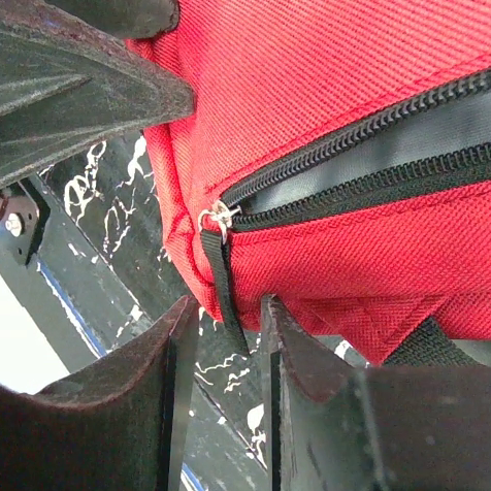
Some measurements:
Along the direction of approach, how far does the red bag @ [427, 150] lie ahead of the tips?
0.7 centimeters more.
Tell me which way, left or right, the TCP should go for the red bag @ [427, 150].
Right, no doubt.
